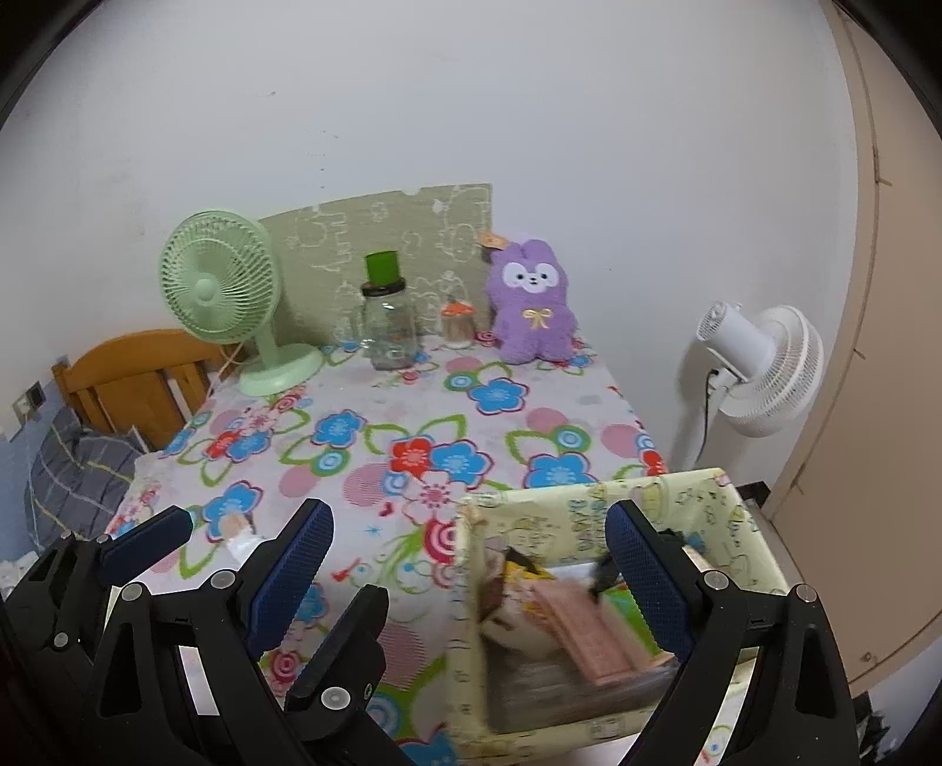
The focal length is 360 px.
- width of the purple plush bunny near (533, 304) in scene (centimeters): 11.7
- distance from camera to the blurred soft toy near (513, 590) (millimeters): 191
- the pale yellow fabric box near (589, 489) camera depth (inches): 8.6
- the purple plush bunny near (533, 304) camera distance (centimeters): 54.4
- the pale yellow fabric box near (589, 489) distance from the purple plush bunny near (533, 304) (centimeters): 38.8
